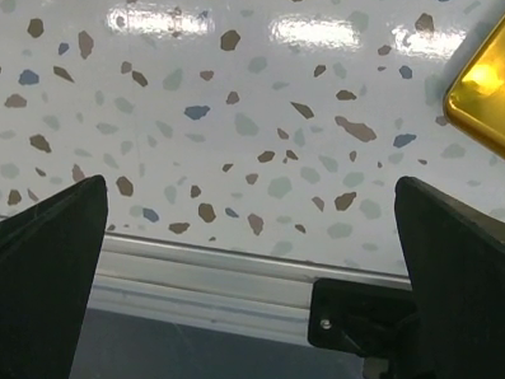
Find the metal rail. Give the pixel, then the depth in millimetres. [219, 274], 429 mm
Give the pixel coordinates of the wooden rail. Wooden rail not visible
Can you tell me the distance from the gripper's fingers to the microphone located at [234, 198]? Microphone not visible
